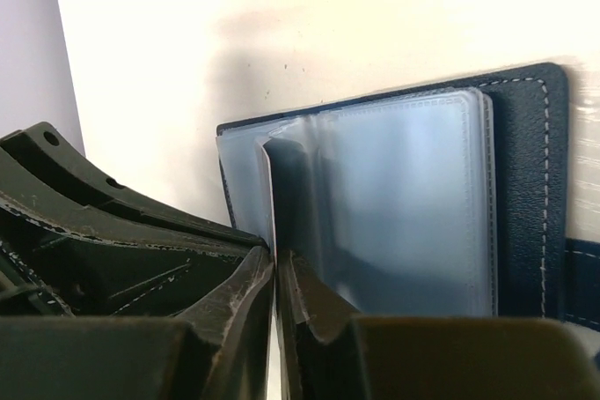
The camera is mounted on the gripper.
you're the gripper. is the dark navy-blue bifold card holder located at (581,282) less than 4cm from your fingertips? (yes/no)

No

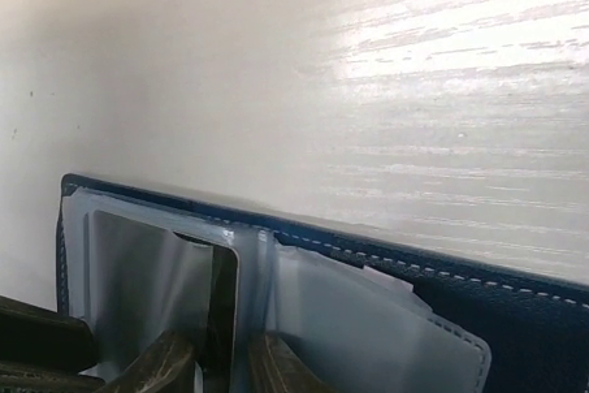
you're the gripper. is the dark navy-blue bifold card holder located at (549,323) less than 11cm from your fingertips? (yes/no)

Yes

